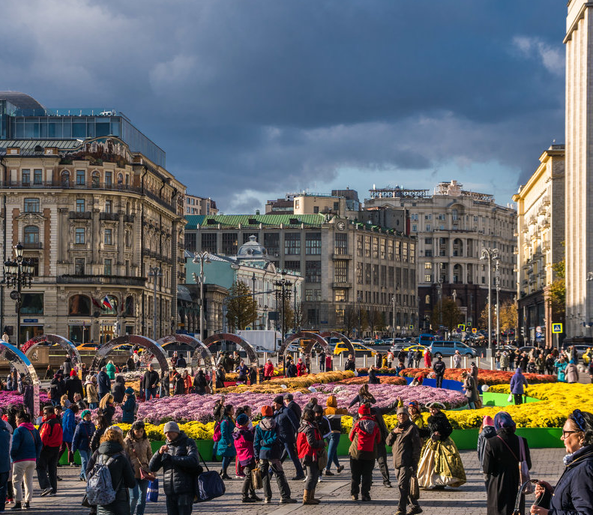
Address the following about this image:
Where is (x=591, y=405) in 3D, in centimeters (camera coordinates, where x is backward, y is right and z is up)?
(-2597, 793, -398)

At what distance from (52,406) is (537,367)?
142 ft

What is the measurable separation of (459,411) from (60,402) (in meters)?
12.7

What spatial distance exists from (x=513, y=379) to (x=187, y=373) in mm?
12247

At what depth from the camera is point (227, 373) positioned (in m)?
50.4

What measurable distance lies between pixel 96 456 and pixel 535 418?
15.0 m

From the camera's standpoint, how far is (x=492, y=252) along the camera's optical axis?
251 ft

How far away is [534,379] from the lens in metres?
45.6

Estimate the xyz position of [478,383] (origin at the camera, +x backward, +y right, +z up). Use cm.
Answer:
(-4135, 780, -539)

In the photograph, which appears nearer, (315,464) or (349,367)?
(315,464)

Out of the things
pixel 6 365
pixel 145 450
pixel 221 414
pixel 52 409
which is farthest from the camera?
pixel 6 365

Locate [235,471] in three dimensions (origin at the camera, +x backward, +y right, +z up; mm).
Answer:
(-20565, -1293, -4551)

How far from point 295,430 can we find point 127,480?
7232 mm

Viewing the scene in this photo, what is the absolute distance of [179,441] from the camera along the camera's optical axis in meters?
11.8

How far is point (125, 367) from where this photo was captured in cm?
5828

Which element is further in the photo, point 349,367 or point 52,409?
point 349,367

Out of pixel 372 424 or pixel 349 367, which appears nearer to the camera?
pixel 372 424

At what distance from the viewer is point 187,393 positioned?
35.4 metres

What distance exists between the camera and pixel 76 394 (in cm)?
2721

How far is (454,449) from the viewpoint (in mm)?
16794

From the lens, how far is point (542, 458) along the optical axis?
2134 cm

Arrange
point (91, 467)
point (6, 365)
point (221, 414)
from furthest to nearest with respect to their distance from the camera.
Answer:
1. point (6, 365)
2. point (221, 414)
3. point (91, 467)

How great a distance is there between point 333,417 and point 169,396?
1544cm
